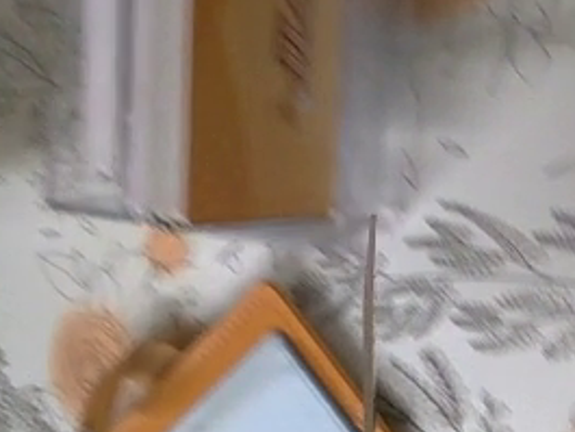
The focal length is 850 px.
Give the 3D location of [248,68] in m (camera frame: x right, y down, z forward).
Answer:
(-0.007, -0.027, 0.155)

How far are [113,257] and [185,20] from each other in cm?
14.4

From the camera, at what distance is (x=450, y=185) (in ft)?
0.676

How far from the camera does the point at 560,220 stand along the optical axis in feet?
0.626

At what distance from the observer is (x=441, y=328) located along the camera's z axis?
0.687ft

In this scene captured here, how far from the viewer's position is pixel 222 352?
0.233 m

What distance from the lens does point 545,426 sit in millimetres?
195

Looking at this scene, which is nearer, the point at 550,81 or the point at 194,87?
the point at 194,87

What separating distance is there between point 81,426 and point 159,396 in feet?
0.155

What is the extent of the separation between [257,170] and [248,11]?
0.029m

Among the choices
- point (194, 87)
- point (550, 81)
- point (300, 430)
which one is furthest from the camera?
point (300, 430)

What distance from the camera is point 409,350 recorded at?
8.47 inches

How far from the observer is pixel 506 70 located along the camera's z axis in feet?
0.645

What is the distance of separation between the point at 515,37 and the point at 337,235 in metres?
0.069

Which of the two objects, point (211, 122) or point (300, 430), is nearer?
point (211, 122)

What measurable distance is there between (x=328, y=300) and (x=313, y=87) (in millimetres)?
74

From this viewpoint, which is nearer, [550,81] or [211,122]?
[211,122]

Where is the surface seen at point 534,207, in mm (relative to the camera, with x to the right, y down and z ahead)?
(58, -2, 194)

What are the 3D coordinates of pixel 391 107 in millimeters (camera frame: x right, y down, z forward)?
(27, -27, 213)

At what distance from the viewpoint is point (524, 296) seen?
19.6 cm

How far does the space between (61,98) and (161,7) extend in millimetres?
149

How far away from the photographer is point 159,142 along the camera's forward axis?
0.147 meters

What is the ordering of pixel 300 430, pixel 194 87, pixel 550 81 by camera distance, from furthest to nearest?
pixel 300 430 > pixel 550 81 > pixel 194 87
